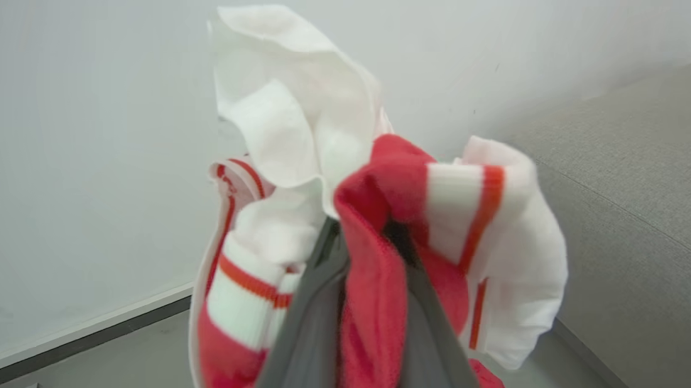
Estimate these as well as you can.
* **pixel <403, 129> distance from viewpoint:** 758 mm
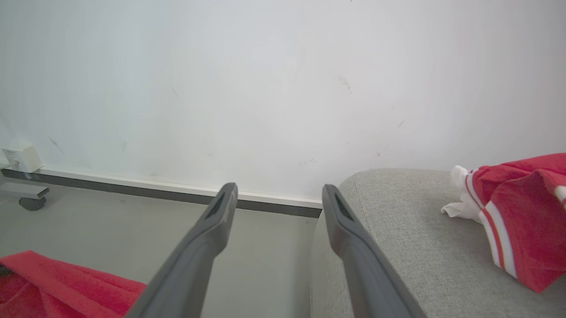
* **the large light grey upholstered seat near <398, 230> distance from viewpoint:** 241 mm
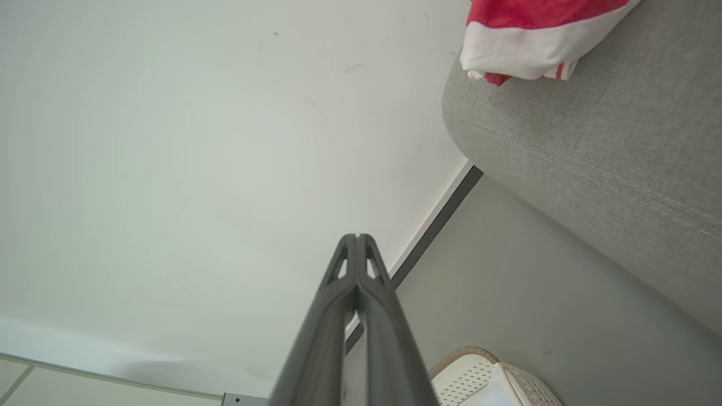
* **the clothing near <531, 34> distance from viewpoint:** 145 mm
